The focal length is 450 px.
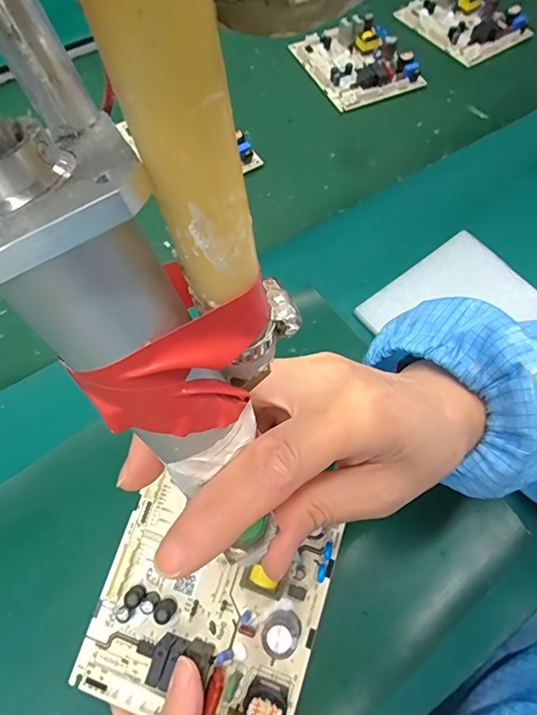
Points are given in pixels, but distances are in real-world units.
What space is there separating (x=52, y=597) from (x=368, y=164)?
1.607 feet

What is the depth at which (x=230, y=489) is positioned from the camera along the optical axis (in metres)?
0.124

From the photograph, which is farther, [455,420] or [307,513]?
[455,420]

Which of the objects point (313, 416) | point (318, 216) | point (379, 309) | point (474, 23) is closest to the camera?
point (313, 416)

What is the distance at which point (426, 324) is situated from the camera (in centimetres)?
22.7

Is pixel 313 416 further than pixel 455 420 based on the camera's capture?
No

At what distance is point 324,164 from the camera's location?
492mm

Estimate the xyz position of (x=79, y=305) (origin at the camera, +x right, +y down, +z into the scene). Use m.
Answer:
(-0.036, -0.010, 0.086)

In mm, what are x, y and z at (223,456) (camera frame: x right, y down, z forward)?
(-13, 28, 129)

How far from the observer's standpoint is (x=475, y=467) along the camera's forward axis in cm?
20.1

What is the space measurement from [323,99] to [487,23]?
26.5cm

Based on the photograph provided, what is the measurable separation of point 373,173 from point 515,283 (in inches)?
7.59

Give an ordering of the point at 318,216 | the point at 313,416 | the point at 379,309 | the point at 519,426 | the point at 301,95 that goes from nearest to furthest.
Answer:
the point at 313,416, the point at 519,426, the point at 379,309, the point at 318,216, the point at 301,95

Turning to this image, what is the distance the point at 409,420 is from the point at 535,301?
0.997 feet

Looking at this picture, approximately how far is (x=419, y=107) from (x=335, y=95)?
103 mm

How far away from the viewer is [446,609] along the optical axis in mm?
301

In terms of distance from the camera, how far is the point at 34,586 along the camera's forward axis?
0.320 metres

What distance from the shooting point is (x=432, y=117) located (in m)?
0.531

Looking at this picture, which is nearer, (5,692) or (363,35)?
(5,692)

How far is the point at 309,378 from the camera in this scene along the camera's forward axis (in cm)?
16.2

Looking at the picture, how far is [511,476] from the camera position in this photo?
0.627ft

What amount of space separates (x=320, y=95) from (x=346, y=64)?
48mm

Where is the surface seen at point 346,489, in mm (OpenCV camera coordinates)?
(28, 48, 164)
